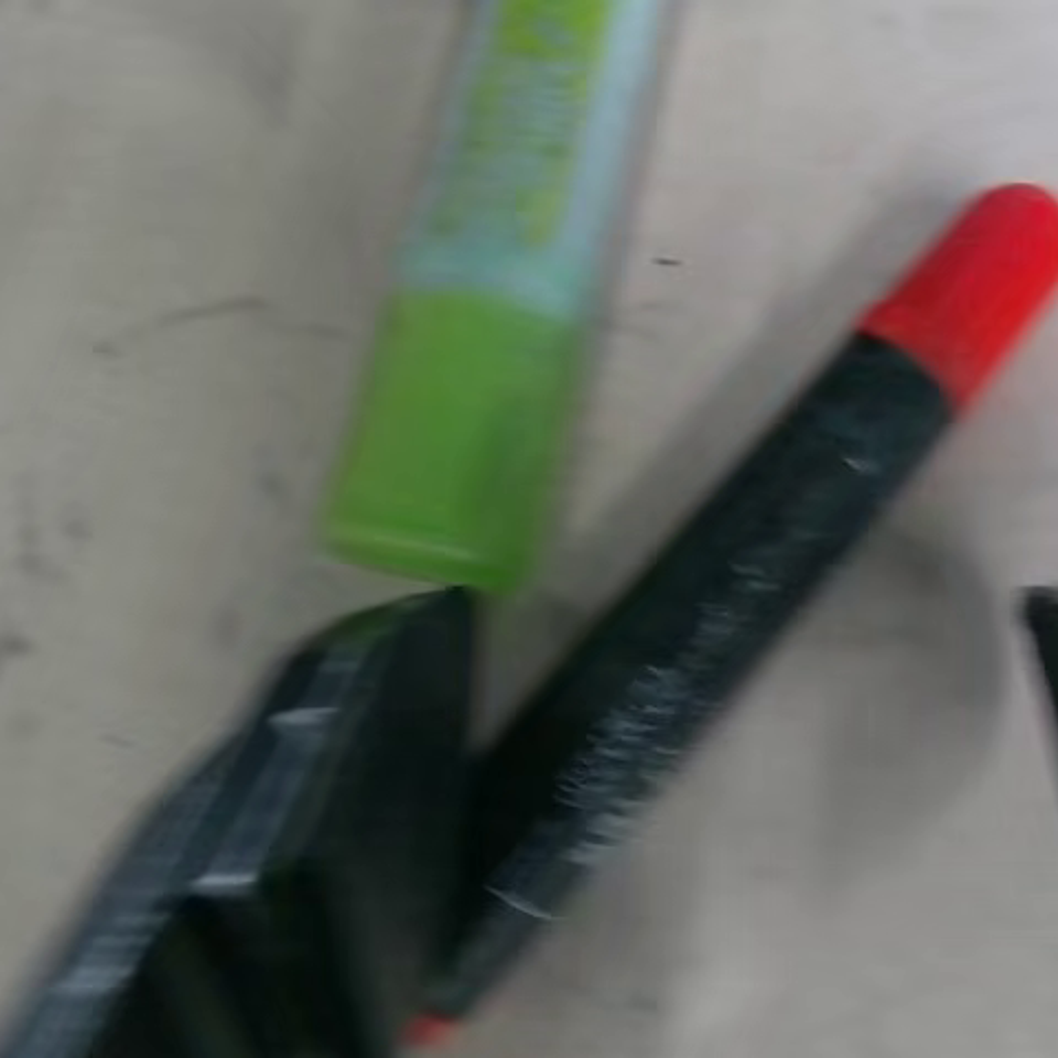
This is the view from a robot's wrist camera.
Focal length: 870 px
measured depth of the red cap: 105mm
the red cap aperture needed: 15mm
